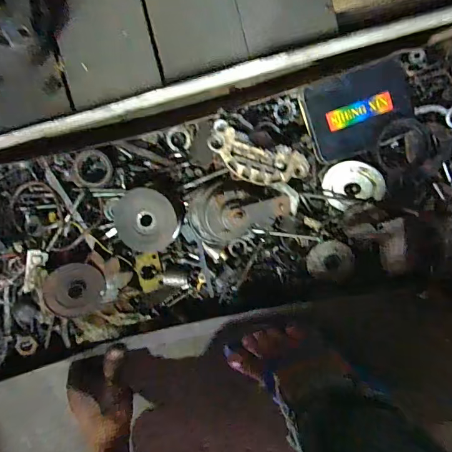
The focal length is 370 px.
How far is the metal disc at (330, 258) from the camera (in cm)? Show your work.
Edge pixels: (305, 260), (354, 260)
Physical size ≈ 6.6 cm
Apparent size = 354 − 305 = 49 px
Depth = focal length × physical size ÷ apparent size = 370 × 6.6 ÷ 49 = 49.8 cm
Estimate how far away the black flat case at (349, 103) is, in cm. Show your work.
Edge pixels: (307, 126), (410, 92)
Physical size ≈ 13.0 cm
Apparent size = √((410 − 307)² + (126 − 92)²) = 108 px
Depth = focal length × physical size ÷ apparent size = 370 × 13.0 ÷ 108 = 44.5 cm
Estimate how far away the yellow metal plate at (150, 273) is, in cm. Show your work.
Edge pixels: (147, 253), (147, 293)
Physical size ≈ 5.4 cm
Apparent size = 293 − 253 = 40 px
Depth = focal length × physical size ÷ apparent size = 370 × 5.4 ÷ 40 = 50.0 cm
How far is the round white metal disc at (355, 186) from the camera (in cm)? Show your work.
Edge pixels: (321, 186), (386, 186)
Physical size ≈ 8.0 cm
Apparent size = 386 − 321 = 65 px
Depth = focal length × physical size ÷ apparent size = 370 × 8.0 ÷ 65 = 45.5 cm
